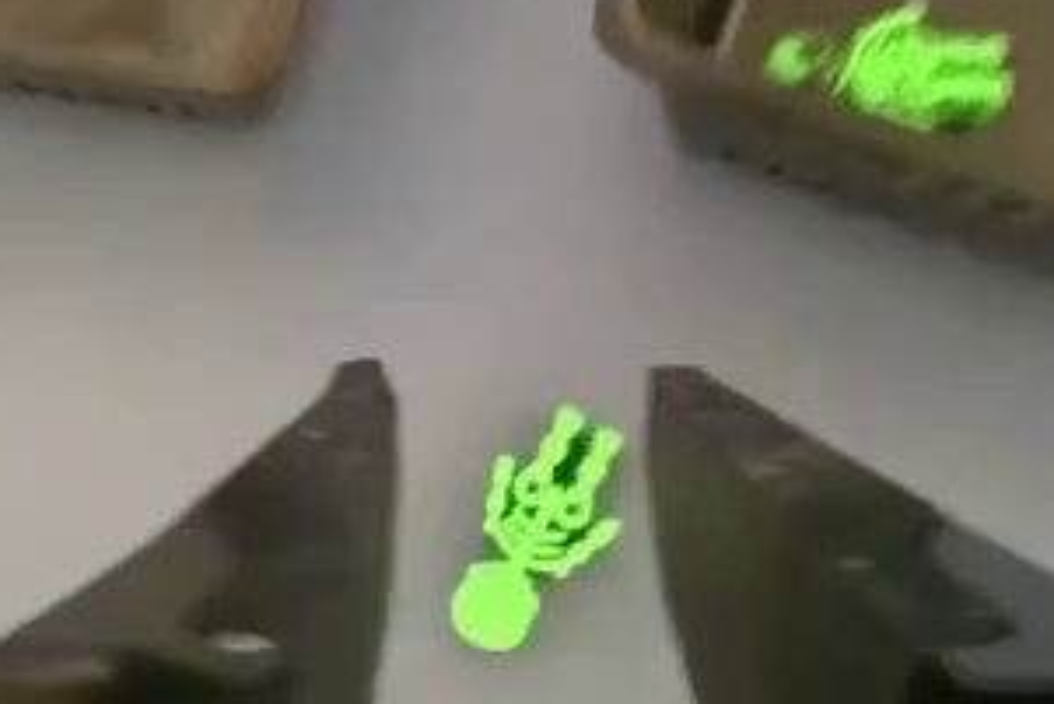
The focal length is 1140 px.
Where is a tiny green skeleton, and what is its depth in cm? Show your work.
Pixel: (548, 530)
Opposite edges: (509, 651), (581, 416)
Size in pixels = √((581 − 509)² + (651 − 416)²) = 246 px
Real size ≈ 3.4 cm
Depth = focal length × real size ÷ size in pixels = 1140 × 3.4 ÷ 246 = 15.8 cm
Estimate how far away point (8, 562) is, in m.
0.170
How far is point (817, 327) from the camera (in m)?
0.171
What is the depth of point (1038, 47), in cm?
17.8
